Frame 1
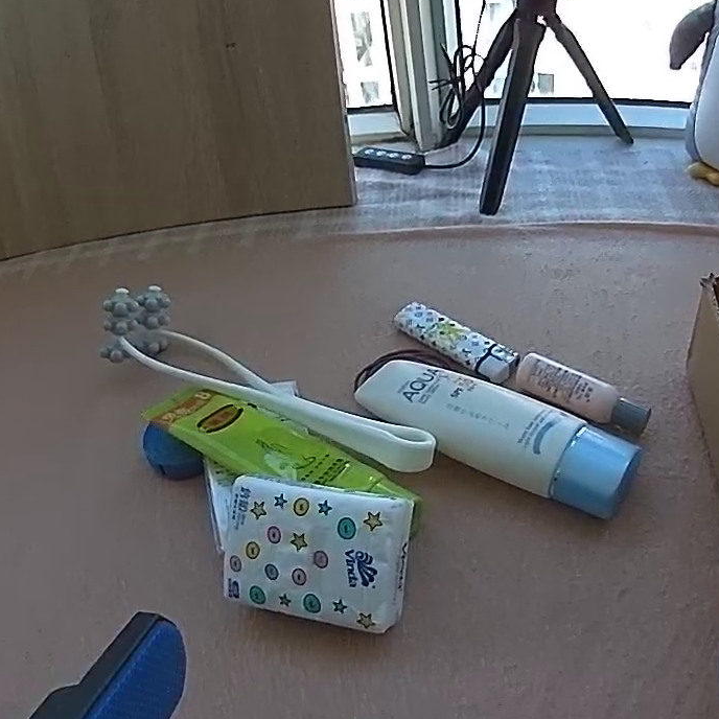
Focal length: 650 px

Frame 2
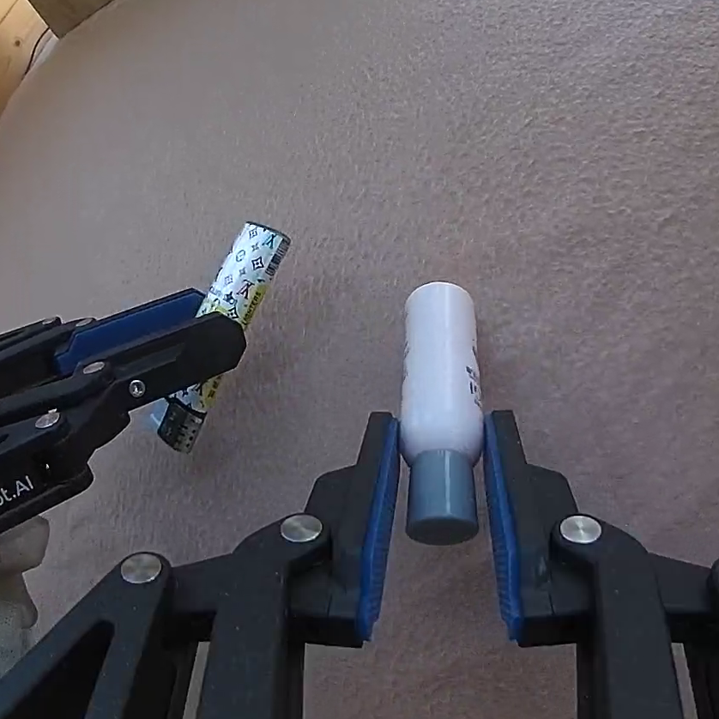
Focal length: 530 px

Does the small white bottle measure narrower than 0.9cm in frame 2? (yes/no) No
